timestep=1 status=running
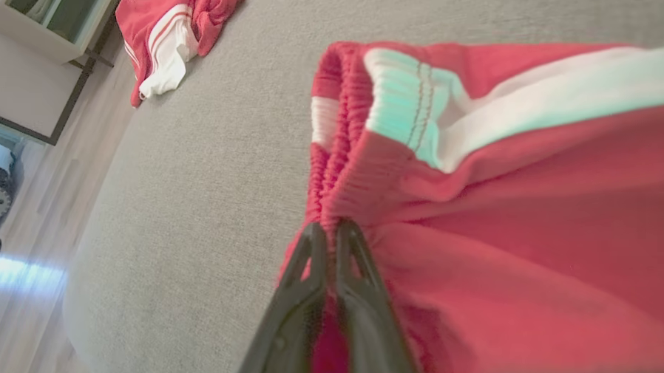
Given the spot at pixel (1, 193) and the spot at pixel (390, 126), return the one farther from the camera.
It would be the spot at pixel (1, 193).
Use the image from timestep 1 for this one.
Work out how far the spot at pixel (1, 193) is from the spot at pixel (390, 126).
Straight line: 277.1 cm.
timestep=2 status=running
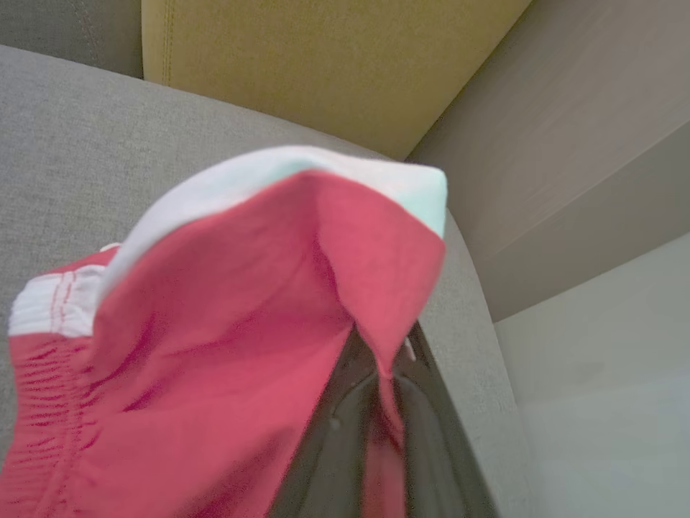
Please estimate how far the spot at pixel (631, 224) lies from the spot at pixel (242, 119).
Estimated: 38.7 cm.
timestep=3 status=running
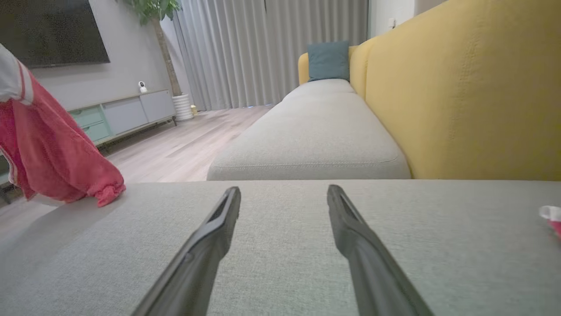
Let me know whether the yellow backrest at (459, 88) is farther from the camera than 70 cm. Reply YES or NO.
NO.
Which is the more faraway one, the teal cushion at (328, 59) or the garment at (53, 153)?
The teal cushion lies farther out.
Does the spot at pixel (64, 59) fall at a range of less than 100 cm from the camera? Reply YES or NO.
NO.
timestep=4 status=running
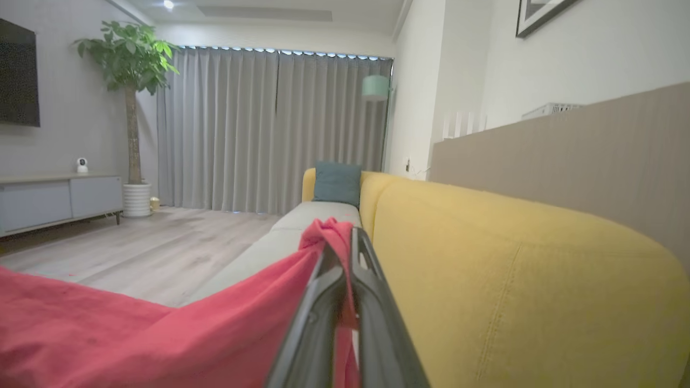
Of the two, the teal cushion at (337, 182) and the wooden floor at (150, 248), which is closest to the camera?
The closer one is the wooden floor.
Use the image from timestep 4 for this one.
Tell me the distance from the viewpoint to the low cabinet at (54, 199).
I'd estimate 192.3 cm.
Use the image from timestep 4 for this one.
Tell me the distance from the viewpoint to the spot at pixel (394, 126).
Somewhere near 283.7 cm.
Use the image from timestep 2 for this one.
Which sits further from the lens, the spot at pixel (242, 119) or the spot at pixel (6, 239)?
The spot at pixel (242, 119) lies farther out.
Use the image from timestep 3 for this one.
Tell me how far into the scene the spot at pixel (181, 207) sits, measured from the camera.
About 35.0 cm.
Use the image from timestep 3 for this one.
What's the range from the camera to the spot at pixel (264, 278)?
20.5 cm, roughly.
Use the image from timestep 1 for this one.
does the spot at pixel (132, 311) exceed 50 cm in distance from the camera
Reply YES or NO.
NO.
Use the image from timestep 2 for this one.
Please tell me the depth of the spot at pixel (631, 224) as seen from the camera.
Looks like 34.1 cm.
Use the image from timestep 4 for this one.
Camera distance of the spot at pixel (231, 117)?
Somewhere near 340.8 cm.
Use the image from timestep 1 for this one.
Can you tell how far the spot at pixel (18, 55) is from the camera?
Roughly 183.7 cm.
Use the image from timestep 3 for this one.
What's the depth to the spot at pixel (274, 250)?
I'd say 23.4 cm.
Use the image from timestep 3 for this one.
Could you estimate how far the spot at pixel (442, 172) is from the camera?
Depth: 45.0 cm.
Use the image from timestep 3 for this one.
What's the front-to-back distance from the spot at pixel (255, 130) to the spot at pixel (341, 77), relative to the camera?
Approximately 162.2 cm.
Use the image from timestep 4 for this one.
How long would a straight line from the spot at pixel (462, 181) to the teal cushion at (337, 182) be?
I'd say 155.3 cm.
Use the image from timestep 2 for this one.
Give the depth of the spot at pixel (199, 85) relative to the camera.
It's 34.4 cm away.
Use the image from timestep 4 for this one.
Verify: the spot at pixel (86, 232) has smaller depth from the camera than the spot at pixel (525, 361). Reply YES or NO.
NO.
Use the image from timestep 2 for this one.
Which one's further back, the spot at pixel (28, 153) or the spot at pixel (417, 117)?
The spot at pixel (417, 117) is farther.
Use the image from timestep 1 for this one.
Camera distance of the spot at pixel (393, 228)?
The camera is 11.1 cm from the spot at pixel (393, 228).
